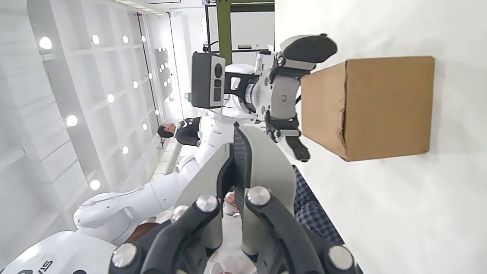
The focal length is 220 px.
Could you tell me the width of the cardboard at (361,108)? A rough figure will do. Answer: 0.08 meters.
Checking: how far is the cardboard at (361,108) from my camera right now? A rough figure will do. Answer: 0.17 meters.
